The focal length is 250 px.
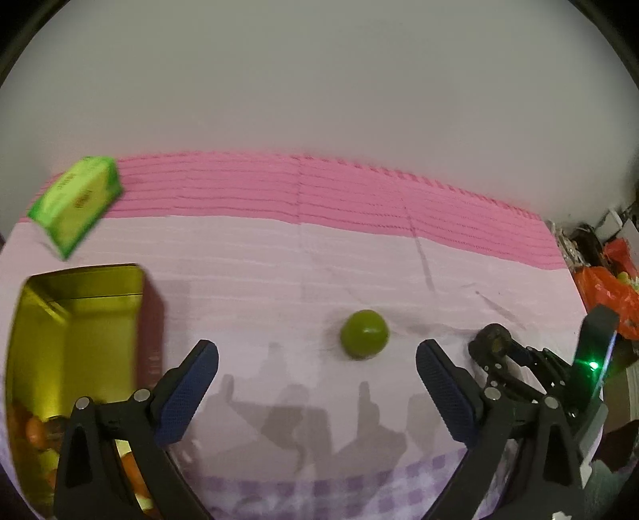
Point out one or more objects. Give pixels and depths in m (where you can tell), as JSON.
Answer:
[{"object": "gold tin", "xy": [76, 316]}, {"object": "green round fruit", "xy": [364, 334], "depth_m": 0.176}, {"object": "green tissue box", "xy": [76, 204]}]

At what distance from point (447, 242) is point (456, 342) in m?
0.142

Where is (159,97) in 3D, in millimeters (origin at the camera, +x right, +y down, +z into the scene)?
(-229, -251, 232)

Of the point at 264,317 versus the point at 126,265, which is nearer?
the point at 126,265

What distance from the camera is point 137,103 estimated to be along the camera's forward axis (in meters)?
0.228

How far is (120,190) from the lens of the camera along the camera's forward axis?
0.243 metres

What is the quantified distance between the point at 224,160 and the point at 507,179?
529 mm

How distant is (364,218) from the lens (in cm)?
28.8

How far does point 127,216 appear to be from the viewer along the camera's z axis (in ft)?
0.761

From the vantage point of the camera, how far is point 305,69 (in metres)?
0.240

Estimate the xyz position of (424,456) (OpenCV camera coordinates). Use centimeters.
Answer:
(8.6, 14.9, 14.2)

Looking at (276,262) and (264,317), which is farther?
(276,262)

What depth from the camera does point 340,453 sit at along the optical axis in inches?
5.54

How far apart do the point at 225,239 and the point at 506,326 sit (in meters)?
0.338

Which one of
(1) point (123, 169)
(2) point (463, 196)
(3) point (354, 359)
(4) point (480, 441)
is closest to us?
(4) point (480, 441)

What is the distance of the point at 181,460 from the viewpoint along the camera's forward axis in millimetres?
114

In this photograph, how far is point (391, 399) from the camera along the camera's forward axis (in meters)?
0.171

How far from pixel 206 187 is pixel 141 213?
9.0cm
